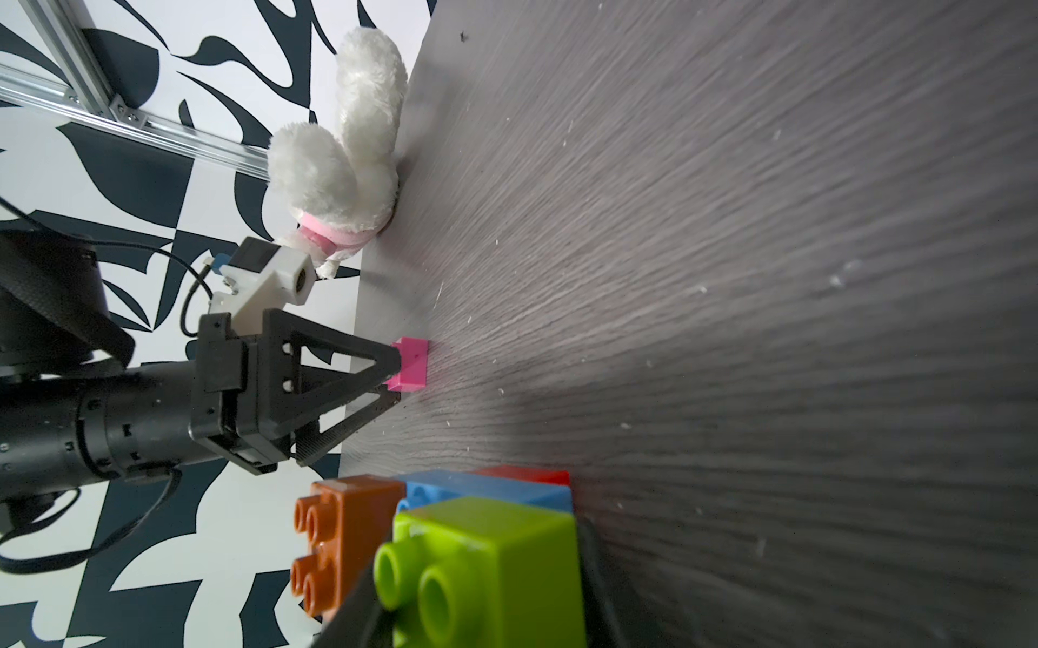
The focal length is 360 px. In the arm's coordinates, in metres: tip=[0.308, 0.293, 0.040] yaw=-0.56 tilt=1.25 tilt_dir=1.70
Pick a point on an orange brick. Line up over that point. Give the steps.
Orange brick: at (343, 538)
Spot straight below the gripper: (582, 528)
Offset right in the image ~ -0.015 m
Offset up in the image ~ -0.001 m
Image right, in the arm's axes = (cos(yaw), sin(yaw)) = (cos(-0.56), sin(-0.56)) = (0.847, -0.531)
Image up, in the arm's axes = (-sin(yaw), cos(yaw)) = (0.531, 0.847)
Move = offset right * image right + offset up * image up = -0.015 * (0.847, -0.531) + (-0.001) * (0.531, 0.847) = (-0.013, 0.007) m
Goal = tip + move = (0.308, 0.293) + (-0.013, 0.007) = (0.295, 0.300) m
Length of the move = sqrt((-0.013)**2 + 0.007**2) = 0.015 m
Lined up to begin with (within 0.02 m)? 0.015 < 0.02, so yes
